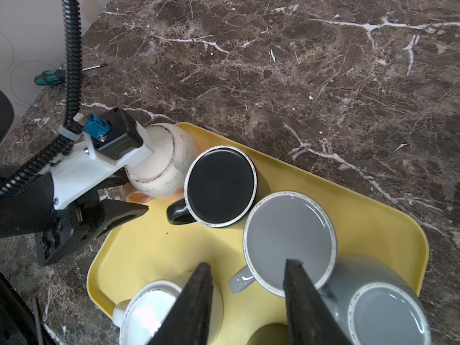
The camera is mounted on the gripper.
[request] To carry the cream mug at pixel (159,163) over to the upturned grey mug at pixel (289,238), should the arm head toward the right side of the frame?
[reply] Yes.
[request] Suppose a calibration error shifted a marker from the upturned grey mug at pixel (289,238) to the cream mug at pixel (159,163). In which direction is the shift, right or left?
[reply] Left.
